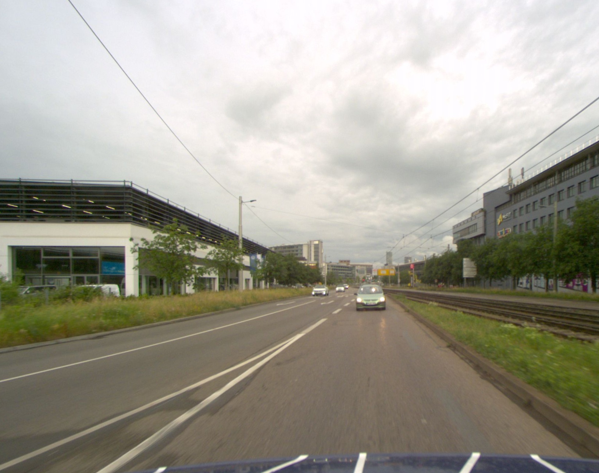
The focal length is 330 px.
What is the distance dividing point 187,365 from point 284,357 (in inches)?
84.2

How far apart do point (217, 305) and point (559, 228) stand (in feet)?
137

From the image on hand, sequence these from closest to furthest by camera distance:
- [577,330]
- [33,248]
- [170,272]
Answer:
[577,330] → [170,272] → [33,248]

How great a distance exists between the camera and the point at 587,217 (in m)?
30.2

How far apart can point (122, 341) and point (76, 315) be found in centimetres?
314

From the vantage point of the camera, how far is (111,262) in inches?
2494

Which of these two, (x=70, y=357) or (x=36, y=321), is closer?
(x=70, y=357)

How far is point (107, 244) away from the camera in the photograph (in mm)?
40014

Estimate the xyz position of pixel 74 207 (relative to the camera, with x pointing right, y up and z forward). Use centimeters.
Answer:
(-2773, 306, 5032)

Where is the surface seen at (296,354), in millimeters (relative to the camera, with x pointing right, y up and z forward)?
(-18, -2887, 8019)

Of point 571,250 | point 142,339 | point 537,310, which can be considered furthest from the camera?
point 571,250

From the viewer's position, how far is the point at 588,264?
28580 mm

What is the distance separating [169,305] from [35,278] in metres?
39.0

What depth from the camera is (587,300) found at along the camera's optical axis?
987 inches

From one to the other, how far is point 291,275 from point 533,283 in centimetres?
4802

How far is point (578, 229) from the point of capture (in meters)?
29.7

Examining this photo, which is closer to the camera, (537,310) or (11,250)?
(537,310)

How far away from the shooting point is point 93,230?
40.8m

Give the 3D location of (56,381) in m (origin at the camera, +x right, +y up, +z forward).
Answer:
(-4.64, -2.91, 7.27)

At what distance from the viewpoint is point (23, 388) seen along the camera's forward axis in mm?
7011

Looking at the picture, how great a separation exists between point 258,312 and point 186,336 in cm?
870

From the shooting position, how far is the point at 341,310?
19.8 meters
